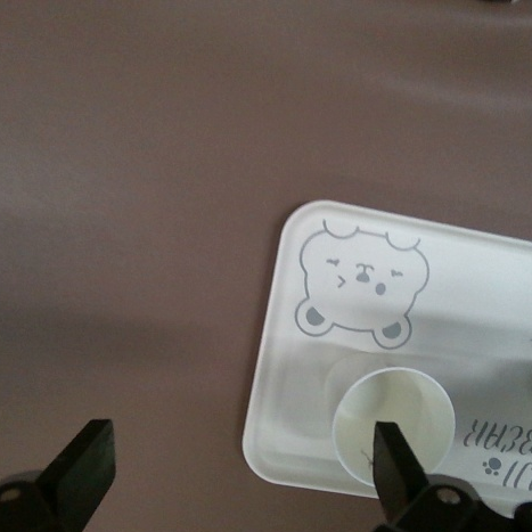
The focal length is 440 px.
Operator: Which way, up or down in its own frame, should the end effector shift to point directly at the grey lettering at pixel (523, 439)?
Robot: down
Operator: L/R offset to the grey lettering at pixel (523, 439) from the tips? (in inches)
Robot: right by 8.5
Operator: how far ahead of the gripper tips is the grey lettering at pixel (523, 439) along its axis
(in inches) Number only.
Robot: 7.4
